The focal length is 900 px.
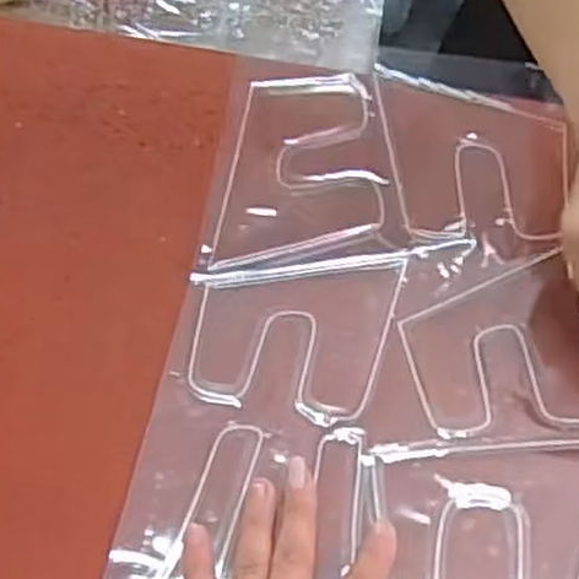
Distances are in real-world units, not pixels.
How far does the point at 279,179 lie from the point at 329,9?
299mm

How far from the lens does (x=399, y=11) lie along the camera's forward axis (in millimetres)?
1585

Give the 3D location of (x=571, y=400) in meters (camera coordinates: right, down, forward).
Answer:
(0.144, 0.057, 0.473)

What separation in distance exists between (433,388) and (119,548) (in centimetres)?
17.5

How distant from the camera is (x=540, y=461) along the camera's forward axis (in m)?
0.45

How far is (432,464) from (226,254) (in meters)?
0.16

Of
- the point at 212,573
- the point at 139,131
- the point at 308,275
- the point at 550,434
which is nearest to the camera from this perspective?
the point at 212,573

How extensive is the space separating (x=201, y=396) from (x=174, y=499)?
5.6 centimetres

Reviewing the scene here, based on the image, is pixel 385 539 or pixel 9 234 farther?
pixel 9 234

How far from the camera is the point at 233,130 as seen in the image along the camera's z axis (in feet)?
1.71

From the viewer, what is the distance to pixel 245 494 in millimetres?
434

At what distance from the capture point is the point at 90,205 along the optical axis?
53.1 cm

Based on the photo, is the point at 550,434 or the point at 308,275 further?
the point at 308,275

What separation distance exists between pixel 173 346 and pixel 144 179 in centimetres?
11.9

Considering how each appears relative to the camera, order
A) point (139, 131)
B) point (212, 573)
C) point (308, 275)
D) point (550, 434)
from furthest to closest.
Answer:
1. point (139, 131)
2. point (308, 275)
3. point (550, 434)
4. point (212, 573)

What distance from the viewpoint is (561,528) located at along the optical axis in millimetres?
433

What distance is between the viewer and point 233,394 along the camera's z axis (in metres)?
0.47

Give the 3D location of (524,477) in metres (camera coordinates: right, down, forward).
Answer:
(0.114, 0.091, 0.448)

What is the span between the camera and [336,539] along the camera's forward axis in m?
0.43

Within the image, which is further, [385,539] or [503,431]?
[503,431]

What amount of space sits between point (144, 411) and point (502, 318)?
199 mm

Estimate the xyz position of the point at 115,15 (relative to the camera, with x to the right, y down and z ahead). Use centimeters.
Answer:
(-14.6, -23.0, 73.4)

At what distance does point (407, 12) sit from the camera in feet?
5.22
